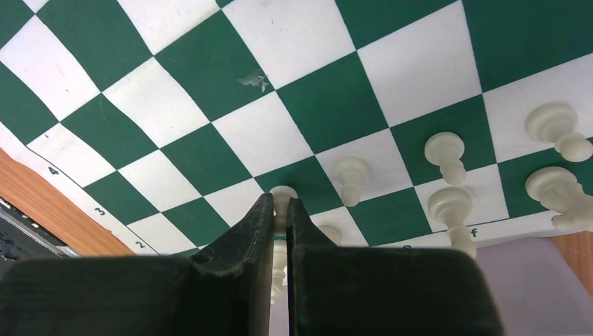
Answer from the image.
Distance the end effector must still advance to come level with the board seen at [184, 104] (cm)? 2.9cm or so.
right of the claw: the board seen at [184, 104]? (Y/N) N
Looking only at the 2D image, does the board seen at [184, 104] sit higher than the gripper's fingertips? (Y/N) Y.
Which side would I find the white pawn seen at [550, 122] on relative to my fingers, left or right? Right!
